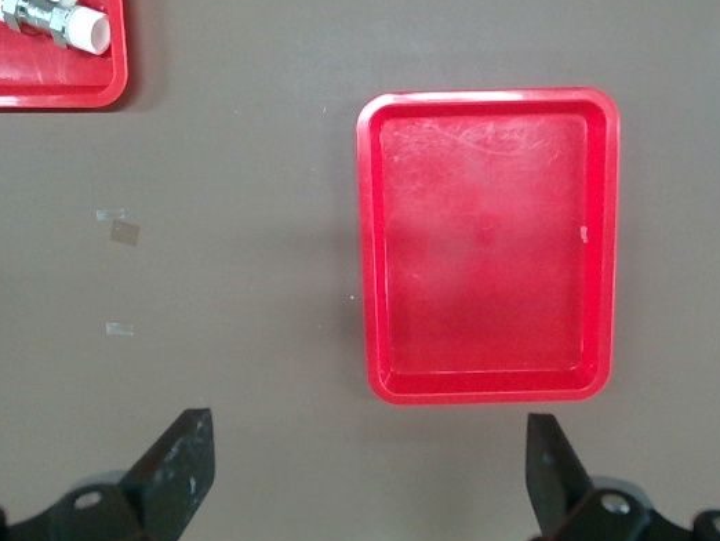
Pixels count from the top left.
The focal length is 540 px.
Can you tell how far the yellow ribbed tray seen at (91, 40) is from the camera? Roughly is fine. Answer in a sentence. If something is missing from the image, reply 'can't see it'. can't see it
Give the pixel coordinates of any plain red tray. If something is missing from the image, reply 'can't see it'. (490, 249)
